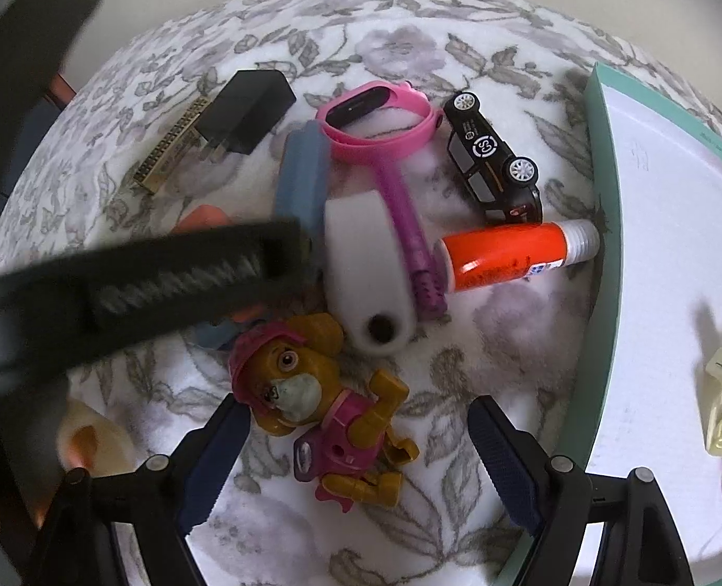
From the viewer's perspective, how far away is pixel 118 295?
0.044m

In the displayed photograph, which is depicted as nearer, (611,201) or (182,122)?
(611,201)

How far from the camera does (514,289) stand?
0.122 metres

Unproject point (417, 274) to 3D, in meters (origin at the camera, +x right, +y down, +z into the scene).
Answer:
(0.021, -0.007, 0.115)

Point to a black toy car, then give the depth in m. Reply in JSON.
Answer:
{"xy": [497, 161], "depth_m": 0.109}

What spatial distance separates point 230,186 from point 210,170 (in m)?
0.026

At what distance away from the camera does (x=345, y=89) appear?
0.174 metres

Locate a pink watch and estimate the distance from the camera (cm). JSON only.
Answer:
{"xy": [382, 124], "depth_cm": 15.9}

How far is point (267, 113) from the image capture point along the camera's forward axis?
16.2 cm

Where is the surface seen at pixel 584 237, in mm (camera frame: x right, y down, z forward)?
(90, -24, 106)

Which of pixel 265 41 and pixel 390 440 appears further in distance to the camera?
pixel 265 41

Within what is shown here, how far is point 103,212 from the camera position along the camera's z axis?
18.8cm

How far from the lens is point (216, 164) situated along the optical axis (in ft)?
0.569

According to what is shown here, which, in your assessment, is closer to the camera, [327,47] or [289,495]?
[289,495]

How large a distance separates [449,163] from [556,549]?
0.155 metres

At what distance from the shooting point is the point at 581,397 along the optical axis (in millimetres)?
94

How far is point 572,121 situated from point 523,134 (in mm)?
42

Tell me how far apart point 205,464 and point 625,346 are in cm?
16.0

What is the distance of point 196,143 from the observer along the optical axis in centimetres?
18.6

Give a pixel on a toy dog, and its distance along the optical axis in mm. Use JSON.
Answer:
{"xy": [320, 401], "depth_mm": 99}

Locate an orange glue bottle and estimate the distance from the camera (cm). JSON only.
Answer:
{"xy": [508, 255], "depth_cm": 10.5}
